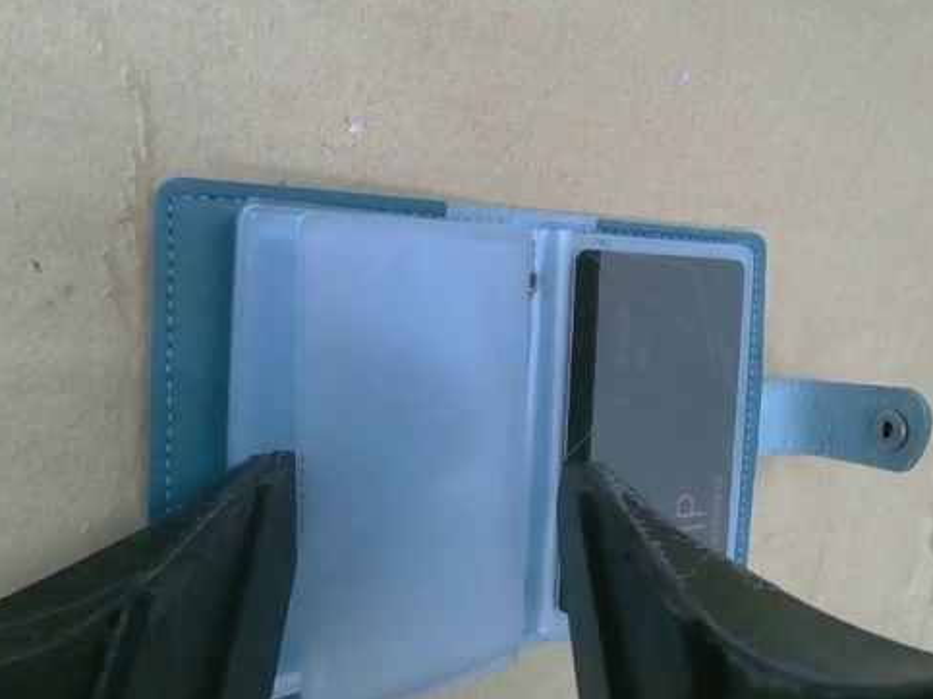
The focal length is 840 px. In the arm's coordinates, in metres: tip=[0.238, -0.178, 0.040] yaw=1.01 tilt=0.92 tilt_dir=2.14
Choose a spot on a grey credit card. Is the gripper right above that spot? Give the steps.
Grey credit card: pixel (655, 365)
Spot straight below the gripper: (388, 457)
Offset right in the picture: about 0.073 m
Offset up in the picture: about 0.015 m
Picture right, in the arm's axes = (cos(yaw), sin(yaw)) = (cos(1.01), sin(1.01)) = (0.532, 0.847)
Picture up, in the arm's axes = (-sin(yaw), cos(yaw)) = (-0.847, 0.532)
Move = offset right * picture right + offset up * picture up = 0.073 * (0.532, 0.847) + 0.015 * (-0.847, 0.532) = (0.026, 0.070) m
Goal = tip + move = (0.238, -0.178) + (0.026, 0.070) = (0.264, -0.108) m
Distance to move = sqrt(0.026^2 + 0.070^2) = 0.075 m
Lined up (within 0.02 m)? 0.075 >= 0.02, so no
